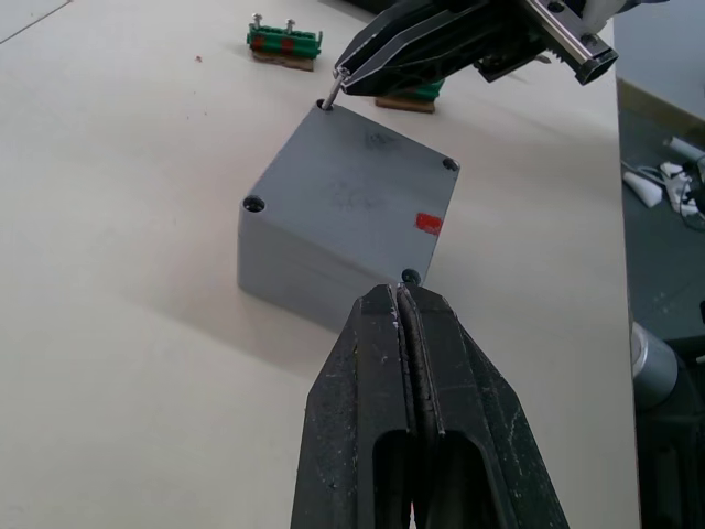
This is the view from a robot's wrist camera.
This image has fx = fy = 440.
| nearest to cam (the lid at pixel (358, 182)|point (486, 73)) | The lid at pixel (358, 182) |
